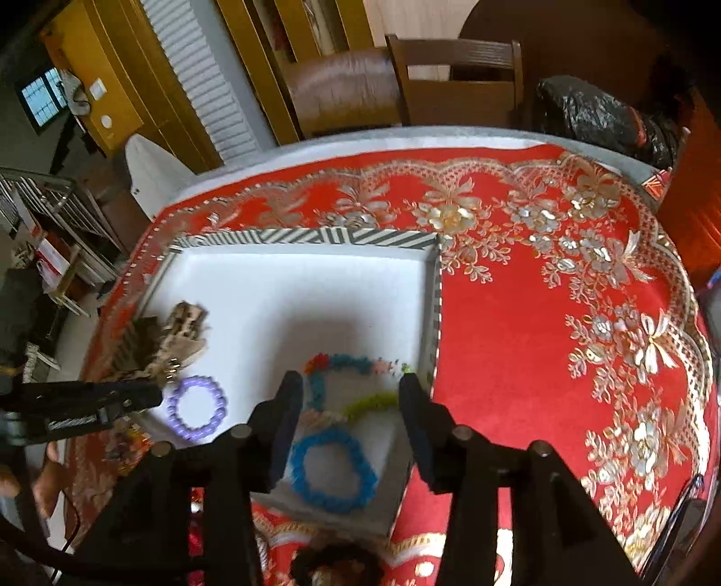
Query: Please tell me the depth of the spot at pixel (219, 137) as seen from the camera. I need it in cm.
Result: It's roughly 86.8 cm from the lens.
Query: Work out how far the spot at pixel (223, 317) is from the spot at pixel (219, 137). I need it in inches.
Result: It comes to 39.5 in.
